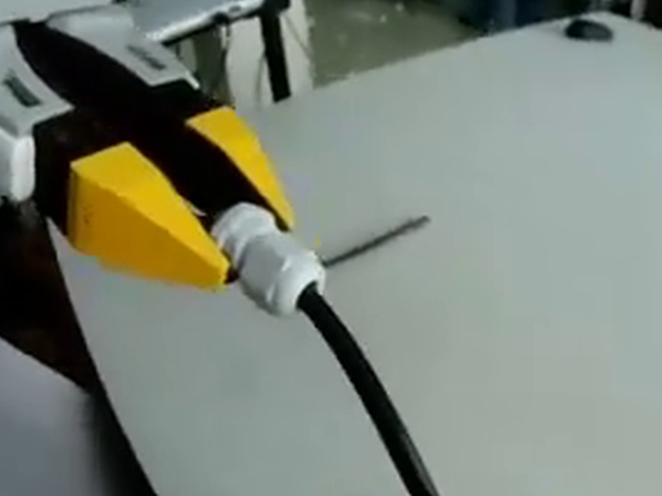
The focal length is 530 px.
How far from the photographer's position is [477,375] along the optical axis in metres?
0.33

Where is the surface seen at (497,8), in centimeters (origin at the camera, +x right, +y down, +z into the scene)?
(99.0, -152.8, 295.7)

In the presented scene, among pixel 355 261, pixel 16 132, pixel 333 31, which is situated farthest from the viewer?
pixel 333 31

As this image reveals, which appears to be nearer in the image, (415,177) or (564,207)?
(564,207)

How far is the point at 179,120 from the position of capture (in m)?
0.16

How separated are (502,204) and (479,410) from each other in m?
0.23

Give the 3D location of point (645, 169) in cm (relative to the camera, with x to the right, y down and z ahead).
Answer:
(33.9, -8.8, 49.5)

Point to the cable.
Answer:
(385, 422)

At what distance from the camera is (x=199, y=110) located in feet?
0.54

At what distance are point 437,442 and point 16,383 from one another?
0.29 m

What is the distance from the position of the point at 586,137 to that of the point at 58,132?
57.5cm

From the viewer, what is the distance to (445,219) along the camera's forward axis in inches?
18.12

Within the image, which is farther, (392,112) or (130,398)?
(392,112)

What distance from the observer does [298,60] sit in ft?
7.23

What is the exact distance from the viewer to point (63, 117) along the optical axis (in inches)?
5.43

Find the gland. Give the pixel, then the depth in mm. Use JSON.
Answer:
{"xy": [278, 269], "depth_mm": 128}

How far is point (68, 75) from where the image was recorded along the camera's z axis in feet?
0.55

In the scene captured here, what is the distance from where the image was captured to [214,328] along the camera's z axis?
0.39 meters

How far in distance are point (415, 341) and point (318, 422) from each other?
0.09 metres
